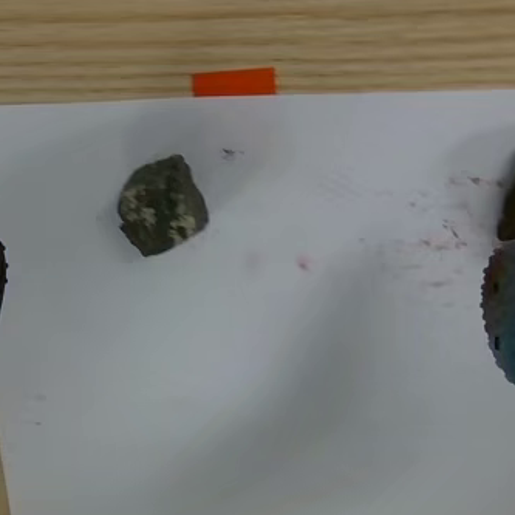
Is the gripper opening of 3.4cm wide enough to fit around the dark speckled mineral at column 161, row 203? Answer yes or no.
yes
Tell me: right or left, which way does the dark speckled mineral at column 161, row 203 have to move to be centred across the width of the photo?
right
